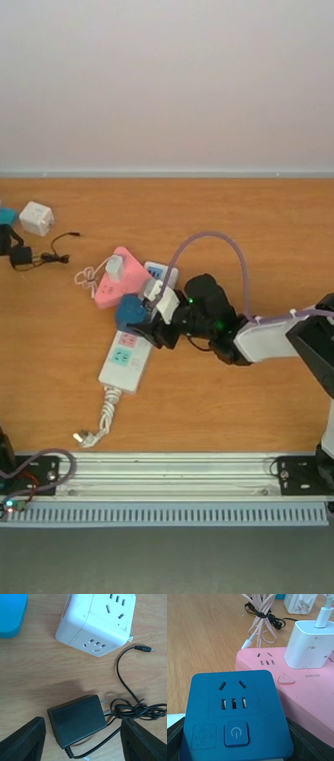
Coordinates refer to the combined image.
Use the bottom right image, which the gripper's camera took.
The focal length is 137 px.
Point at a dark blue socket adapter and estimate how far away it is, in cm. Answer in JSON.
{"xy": [234, 712], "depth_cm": 8.0}
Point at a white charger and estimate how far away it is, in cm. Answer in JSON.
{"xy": [312, 646], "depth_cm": 12.3}
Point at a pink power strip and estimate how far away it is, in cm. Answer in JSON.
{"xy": [312, 698], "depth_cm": 12.1}
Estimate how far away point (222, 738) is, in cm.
7.1
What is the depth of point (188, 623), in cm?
30.7
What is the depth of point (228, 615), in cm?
33.5
